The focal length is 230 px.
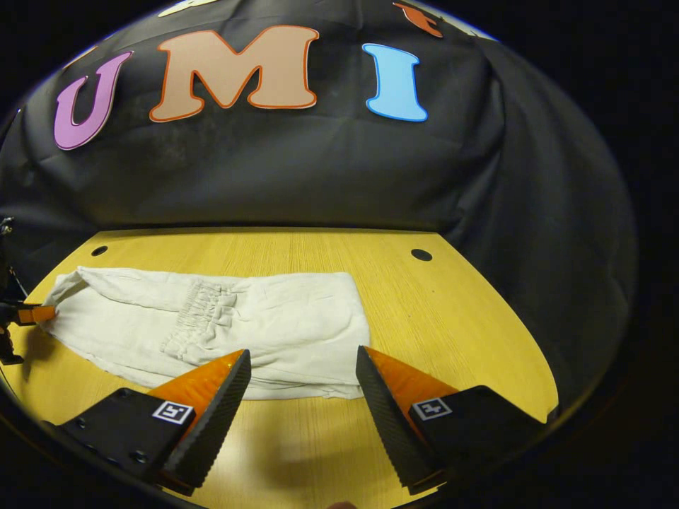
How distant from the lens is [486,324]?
1.127 feet

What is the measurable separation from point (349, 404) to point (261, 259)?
37.3 centimetres

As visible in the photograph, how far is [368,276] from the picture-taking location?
1.488ft

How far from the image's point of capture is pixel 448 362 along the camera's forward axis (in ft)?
0.89

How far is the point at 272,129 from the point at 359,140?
8.21 inches

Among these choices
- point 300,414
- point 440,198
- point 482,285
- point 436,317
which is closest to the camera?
point 300,414

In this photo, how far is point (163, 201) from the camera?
449mm

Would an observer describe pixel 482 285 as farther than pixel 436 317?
Yes

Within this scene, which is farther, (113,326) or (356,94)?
(356,94)

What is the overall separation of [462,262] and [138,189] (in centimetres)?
90.1

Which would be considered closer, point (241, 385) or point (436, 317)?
point (241, 385)

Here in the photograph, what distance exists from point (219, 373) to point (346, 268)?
1.257ft

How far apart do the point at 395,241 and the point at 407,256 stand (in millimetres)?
88

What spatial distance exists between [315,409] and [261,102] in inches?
24.97

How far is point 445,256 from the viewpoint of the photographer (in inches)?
22.28

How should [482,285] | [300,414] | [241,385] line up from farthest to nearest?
[482,285]
[300,414]
[241,385]

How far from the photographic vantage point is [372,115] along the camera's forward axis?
1.505 feet

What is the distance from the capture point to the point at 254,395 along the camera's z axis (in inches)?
7.44

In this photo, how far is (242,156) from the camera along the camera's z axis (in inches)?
17.72

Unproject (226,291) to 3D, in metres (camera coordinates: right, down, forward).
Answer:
(-0.164, 0.062, 0.298)

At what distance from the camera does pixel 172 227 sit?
57.1cm

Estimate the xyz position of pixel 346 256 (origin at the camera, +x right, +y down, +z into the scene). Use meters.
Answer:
(0.017, 0.005, 0.516)

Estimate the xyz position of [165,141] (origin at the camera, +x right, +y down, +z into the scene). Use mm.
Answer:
(-404, -323, 361)
